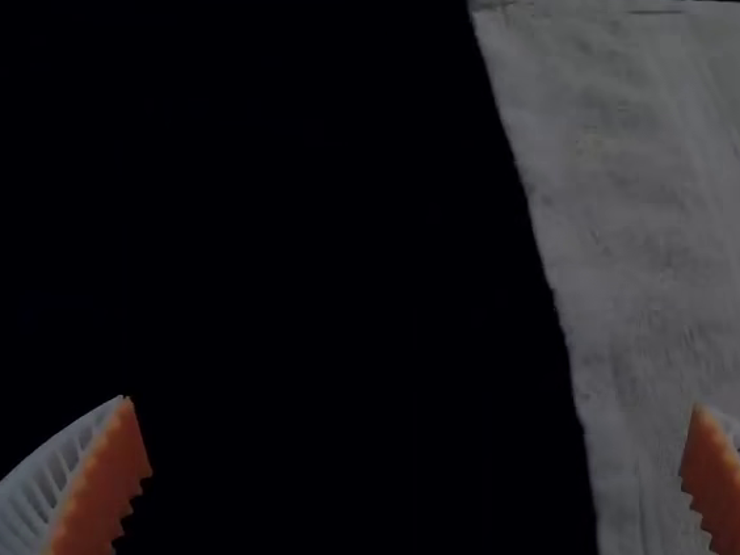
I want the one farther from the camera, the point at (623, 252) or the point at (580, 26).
Probably the point at (580, 26).
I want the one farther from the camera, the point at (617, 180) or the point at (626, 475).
Probably the point at (617, 180).
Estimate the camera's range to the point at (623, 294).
About 20.3 centimetres from the camera.
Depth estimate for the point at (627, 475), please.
About 18.1 centimetres.
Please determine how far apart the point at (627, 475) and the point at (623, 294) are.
About 5.4 centimetres, straight-line.
